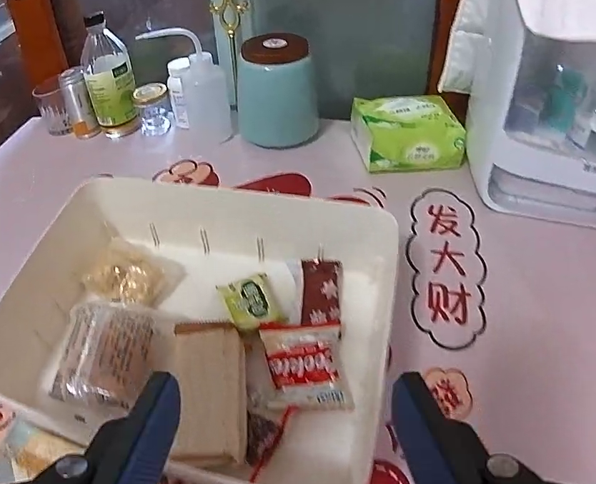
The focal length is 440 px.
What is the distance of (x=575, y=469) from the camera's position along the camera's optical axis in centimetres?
27.8

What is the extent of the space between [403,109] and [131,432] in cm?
51.0

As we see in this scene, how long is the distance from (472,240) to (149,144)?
45.9 cm

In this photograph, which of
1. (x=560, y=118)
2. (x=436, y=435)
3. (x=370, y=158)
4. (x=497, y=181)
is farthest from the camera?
(x=370, y=158)

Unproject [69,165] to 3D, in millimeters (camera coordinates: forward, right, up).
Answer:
(587, -341, 118)

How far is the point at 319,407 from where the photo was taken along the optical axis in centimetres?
32.3

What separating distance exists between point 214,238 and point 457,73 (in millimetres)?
369

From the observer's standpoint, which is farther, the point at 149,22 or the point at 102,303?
the point at 149,22

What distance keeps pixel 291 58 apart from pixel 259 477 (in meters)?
0.455

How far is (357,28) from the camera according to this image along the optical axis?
0.566 m

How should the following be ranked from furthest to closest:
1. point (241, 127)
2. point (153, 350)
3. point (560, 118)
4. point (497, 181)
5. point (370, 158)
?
point (241, 127), point (370, 158), point (497, 181), point (560, 118), point (153, 350)

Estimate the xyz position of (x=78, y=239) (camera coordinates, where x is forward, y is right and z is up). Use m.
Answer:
(0.405, -0.222, 0.005)

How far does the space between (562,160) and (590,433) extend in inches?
10.77

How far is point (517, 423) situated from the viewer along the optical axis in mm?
314

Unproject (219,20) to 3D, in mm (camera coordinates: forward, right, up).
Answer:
(577, -112, 328)

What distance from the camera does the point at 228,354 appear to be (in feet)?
1.097

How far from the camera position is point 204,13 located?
574 mm

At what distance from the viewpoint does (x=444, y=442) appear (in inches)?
3.25

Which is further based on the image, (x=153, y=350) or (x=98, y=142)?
(x=98, y=142)

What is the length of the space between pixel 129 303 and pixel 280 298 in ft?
0.466

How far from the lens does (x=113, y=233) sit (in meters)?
0.456

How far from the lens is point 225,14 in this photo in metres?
0.570

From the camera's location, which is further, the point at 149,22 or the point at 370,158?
the point at 149,22
